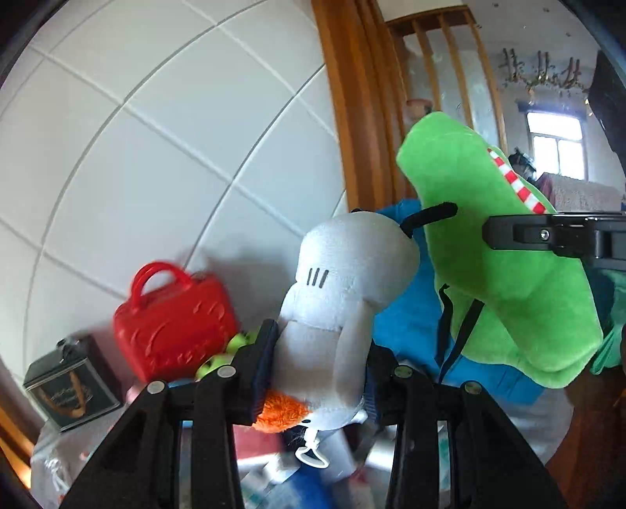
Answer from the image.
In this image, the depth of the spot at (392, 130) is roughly 91.5 centimeters.
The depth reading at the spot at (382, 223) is 11.8 centimeters.
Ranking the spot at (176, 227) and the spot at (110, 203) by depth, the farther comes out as the spot at (176, 227).
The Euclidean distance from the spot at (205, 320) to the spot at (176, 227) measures 26.9 centimeters.
